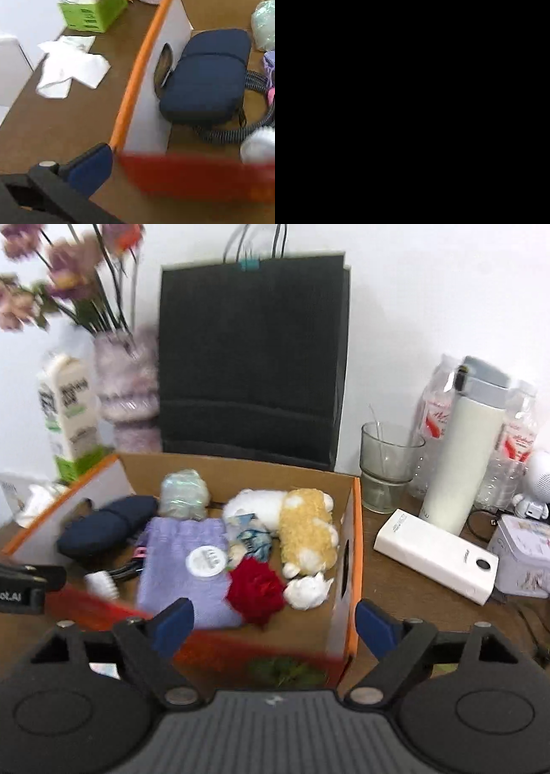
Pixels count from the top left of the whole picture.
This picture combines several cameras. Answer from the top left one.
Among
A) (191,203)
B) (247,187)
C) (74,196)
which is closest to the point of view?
(74,196)

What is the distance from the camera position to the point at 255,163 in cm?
16.5

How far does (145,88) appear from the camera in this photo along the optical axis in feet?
0.80

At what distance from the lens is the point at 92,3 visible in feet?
1.25

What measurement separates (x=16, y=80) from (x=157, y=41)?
0.81 meters

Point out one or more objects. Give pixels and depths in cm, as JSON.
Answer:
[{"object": "brown wooden desk", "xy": [66, 120], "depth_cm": 32.7}, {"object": "white ribbed plastic bottle cap", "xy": [266, 145], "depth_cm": 20.3}, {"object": "orange-rimmed cardboard box", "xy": [147, 59], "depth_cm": 25.4}]

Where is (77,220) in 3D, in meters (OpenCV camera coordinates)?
(-0.016, 0.027, 0.072)

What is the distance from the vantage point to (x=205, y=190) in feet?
0.68

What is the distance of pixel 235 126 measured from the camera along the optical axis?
10.32 inches

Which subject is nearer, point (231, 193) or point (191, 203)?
point (231, 193)

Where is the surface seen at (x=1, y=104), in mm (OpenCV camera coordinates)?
(-558, -13, 1146)

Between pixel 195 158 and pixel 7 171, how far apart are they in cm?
21.9

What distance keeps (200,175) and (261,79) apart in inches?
5.42

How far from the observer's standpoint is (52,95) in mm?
356

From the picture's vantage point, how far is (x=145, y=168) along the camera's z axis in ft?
0.65

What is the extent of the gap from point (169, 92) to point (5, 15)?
2.194ft

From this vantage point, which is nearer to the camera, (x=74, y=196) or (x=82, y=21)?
(x=74, y=196)

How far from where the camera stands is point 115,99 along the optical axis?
329mm
